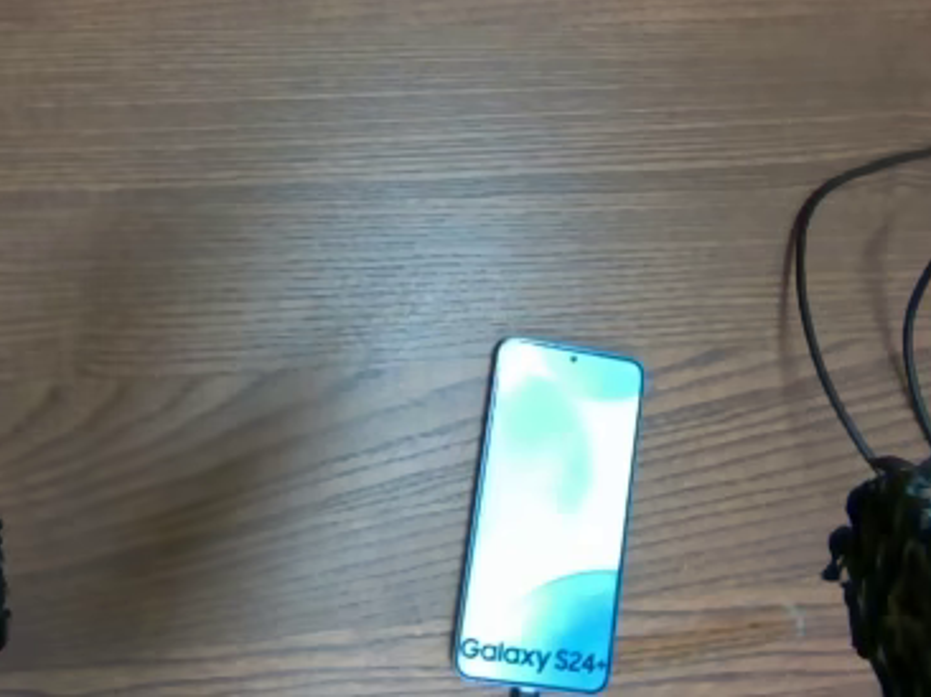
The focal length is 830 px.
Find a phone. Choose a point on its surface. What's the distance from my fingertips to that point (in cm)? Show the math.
Where the fingertips would meet: at (393, 533), depth ≈ 9.5 cm
Phone: at (537, 616), depth ≈ 38.4 cm
Forward = object depth - fingertip depth = 38.4 - 9.5 = 28.9 cm
Right of the fingertips ≈ 6.4 cm
Down from the fingertips ≈ 14.2 cm
Straight-line distance = sqrt(forward^2 + right^2 + down^2) = sqrt(28.9^2 + 6.4^2 + 14.2^2) = 32.8 cm
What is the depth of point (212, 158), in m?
0.399
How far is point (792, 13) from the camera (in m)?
0.459
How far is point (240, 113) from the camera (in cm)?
40.4
